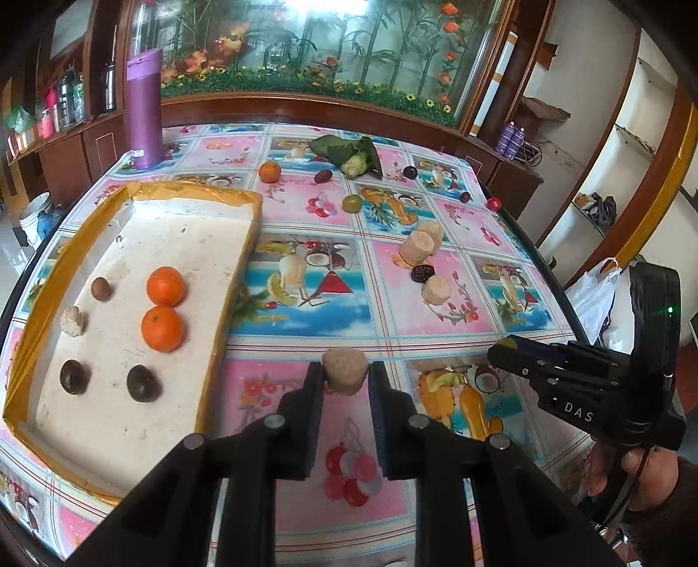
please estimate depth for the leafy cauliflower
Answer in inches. 15.1 inches.
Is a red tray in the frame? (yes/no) No.
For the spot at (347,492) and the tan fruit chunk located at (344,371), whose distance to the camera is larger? The spot at (347,492).
